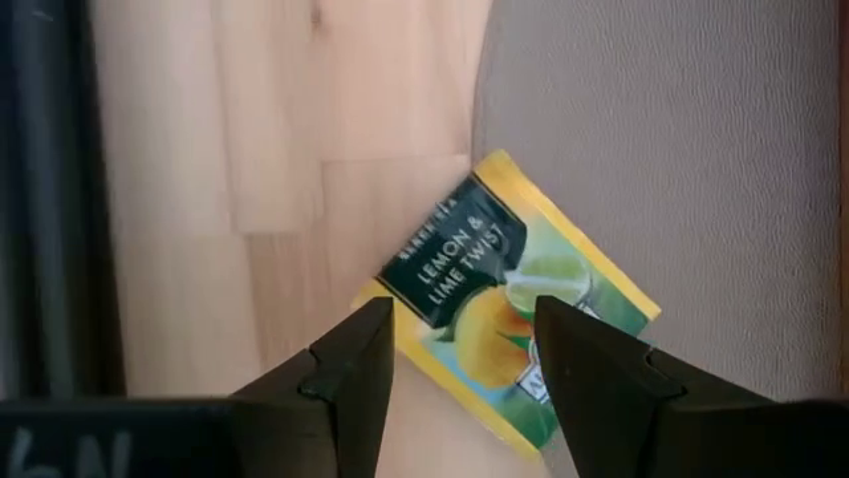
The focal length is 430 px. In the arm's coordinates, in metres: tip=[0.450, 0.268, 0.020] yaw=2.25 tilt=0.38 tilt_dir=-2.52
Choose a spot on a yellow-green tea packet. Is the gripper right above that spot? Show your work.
Yellow-green tea packet: pixel (504, 292)
Where the gripper would land: (460, 308)
Error right in the image ~ 0.014 m
Error up in the image ~ 0.004 m
Image right, in the arm's axes = (cos(yaw), sin(yaw)) = (cos(2.25), sin(2.25)) = (-0.628, 0.778)
Image up, in the arm's axes = (-sin(yaw), cos(yaw)) = (-0.778, -0.628)
Move = error right * image right + error up * image up = 0.014 * (-0.628, 0.778) + 0.004 * (-0.778, -0.628) = (-0.012, 0.008) m
New position = tip + move = (0.450, 0.268) + (-0.012, 0.008) = (0.438, 0.276) m
Distance to move = sqrt((-0.012)**2 + 0.008**2) = 0.014 m
Lined up (within 0.02 m)? 0.014 < 0.02, so yes
